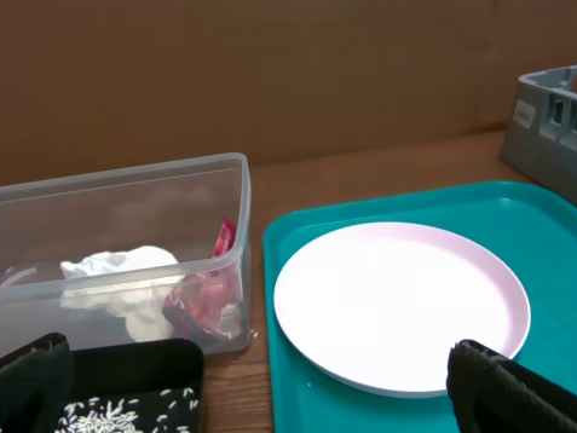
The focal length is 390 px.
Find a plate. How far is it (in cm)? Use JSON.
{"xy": [402, 305], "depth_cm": 31.5}
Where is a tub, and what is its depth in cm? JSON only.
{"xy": [21, 221], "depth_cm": 42.8}
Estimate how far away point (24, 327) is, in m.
0.274
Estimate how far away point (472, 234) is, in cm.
38.5
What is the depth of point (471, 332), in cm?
28.1
